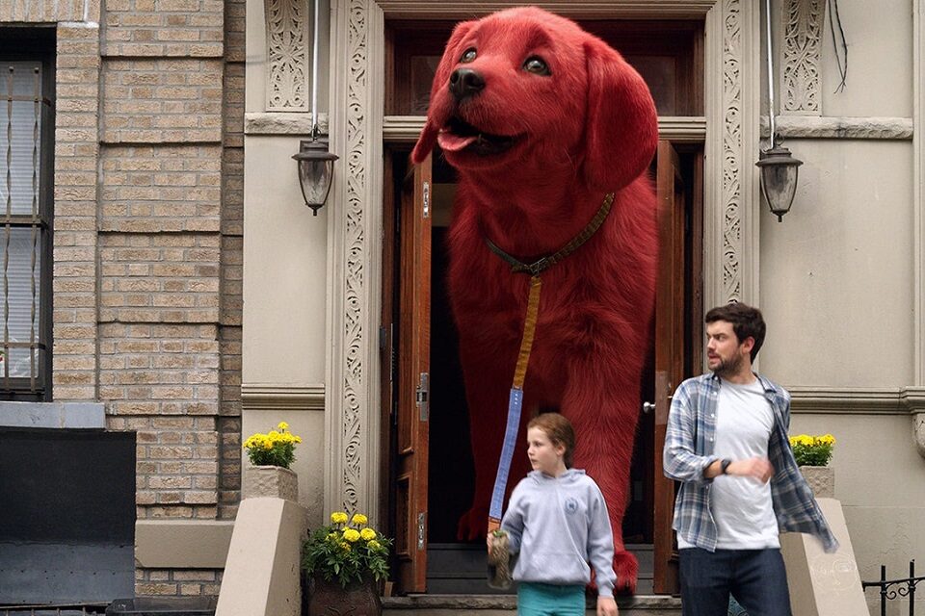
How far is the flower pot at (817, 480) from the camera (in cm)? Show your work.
Edge pixels: (800, 472), (834, 472)
Actual size: about 16.4 cm
Size in the image = 834 - 800 = 34 px
Focal length: about 2830 px
Depth = focal length * actual size / size in the image = 2830 * 16.4 / 34 = 1365.1 cm
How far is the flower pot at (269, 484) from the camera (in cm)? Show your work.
Edge pixels: (242, 481), (298, 484)
Actual size: about 27.4 cm
Size in the image = sqrt((298 - 242)^2 + (484 - 481)^2) = 56 px
Depth = focal length * actual size / size in the image = 2830 * 27.4 / 56 = 1384.7 cm
